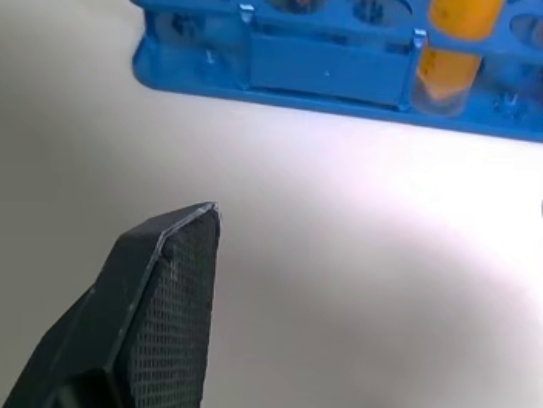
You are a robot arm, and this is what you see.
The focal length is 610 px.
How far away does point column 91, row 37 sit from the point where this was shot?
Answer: Measured from the camera, point column 91, row 37 is 29.0 centimeters away.
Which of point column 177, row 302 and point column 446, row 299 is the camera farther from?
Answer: For point column 177, row 302 versus point column 446, row 299, the deeper object is point column 446, row 299.
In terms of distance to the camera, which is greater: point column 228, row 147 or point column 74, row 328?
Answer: When point column 228, row 147 and point column 74, row 328 are compared by camera distance, the farther is point column 228, row 147.
